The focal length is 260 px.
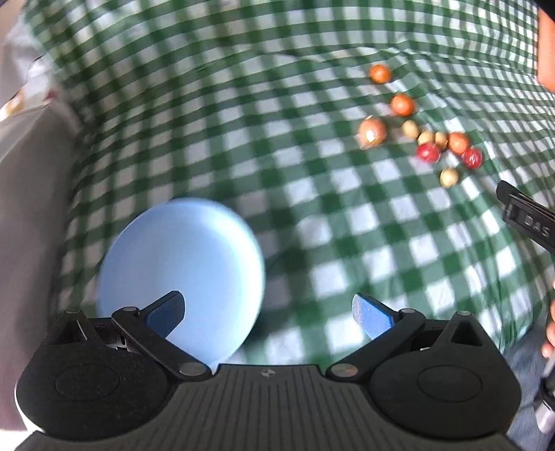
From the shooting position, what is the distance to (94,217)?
32.7 cm

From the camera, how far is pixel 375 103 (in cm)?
36.1

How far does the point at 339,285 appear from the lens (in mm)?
256

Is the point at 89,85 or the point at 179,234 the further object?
the point at 89,85

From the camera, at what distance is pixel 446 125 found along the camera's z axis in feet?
1.071

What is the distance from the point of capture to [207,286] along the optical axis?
0.266m

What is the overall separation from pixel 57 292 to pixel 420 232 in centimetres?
49.8

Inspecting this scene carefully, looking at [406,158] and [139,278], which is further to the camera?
[406,158]

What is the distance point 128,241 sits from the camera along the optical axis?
28.2 cm

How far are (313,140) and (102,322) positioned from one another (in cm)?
33.0

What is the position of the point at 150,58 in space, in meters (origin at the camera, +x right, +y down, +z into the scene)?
(-0.236, -0.340, 0.383)

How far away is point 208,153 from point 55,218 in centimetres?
26.9

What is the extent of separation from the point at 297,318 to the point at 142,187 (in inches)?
10.92

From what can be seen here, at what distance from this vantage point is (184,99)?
412mm

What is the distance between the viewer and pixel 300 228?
290 millimetres

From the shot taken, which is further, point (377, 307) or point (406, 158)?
point (406, 158)

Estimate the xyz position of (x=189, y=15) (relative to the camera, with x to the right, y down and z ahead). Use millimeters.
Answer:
(-152, -404, 339)

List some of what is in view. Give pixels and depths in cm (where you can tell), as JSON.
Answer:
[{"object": "light blue plate", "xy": [180, 264], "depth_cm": 28.0}, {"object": "grey covered armrest", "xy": [31, 194]}]
